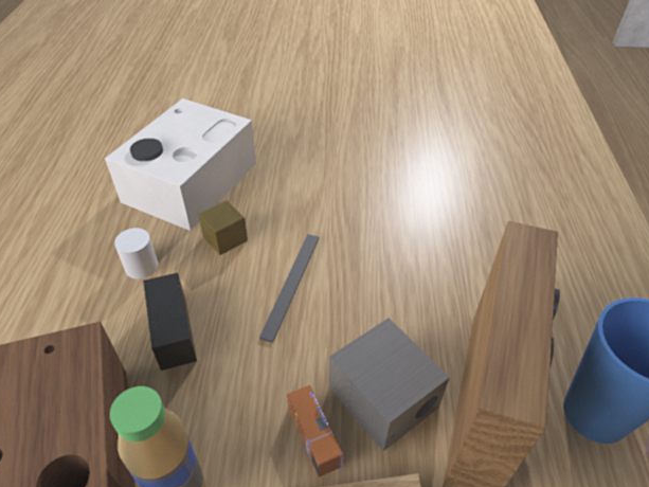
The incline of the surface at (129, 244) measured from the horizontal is 0 degrees.
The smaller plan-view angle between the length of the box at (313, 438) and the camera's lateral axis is 66 degrees.
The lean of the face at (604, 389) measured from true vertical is 6 degrees.
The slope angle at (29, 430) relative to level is 0 degrees.
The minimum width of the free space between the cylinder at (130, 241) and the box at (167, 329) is 0.038 m.
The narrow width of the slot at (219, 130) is 0.025 m.
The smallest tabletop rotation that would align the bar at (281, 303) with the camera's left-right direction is 73 degrees.
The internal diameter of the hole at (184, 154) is 0.028 m.
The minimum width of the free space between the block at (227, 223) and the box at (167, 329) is 0.063 m.
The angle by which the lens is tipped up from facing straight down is 44 degrees.
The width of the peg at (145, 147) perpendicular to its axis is 0.036 m.
